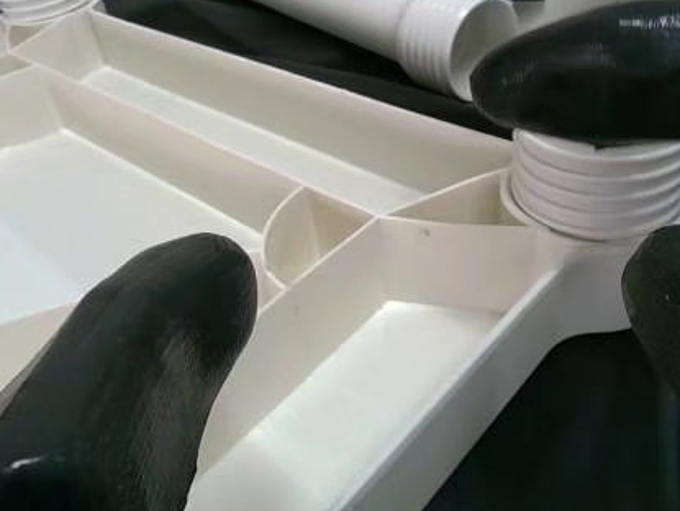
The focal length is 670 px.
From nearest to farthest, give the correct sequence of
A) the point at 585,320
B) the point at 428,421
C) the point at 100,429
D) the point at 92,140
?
the point at 100,429 < the point at 428,421 < the point at 585,320 < the point at 92,140

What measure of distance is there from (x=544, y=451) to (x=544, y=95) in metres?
0.085

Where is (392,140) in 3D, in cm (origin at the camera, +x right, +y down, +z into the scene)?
(1.9, -4.2, 23.8)

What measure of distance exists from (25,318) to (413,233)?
10.8 centimetres

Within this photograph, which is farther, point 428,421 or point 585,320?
point 585,320

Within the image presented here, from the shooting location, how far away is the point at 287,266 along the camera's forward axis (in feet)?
0.662

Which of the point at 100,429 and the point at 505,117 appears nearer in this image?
the point at 100,429

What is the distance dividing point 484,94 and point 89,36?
27.8 cm

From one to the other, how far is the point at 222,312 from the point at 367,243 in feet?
0.343

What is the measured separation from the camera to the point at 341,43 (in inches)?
13.78

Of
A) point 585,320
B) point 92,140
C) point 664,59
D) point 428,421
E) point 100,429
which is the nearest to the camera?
point 100,429

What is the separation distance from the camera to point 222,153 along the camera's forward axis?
0.244 meters

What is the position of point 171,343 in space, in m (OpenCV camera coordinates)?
(-0.018, 0.010, 0.075)

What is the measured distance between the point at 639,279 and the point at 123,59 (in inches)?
12.04

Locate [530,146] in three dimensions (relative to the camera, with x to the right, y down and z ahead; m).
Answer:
(0.052, -0.030, 0.177)

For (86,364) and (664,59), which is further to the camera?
(664,59)

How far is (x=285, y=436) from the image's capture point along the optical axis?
0.171m

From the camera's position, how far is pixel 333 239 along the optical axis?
0.672ft

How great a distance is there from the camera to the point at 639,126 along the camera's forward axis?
120mm

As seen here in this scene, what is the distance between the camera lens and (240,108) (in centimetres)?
28.9

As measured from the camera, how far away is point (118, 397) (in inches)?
2.57

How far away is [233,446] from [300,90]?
145mm

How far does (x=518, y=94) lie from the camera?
0.129 meters
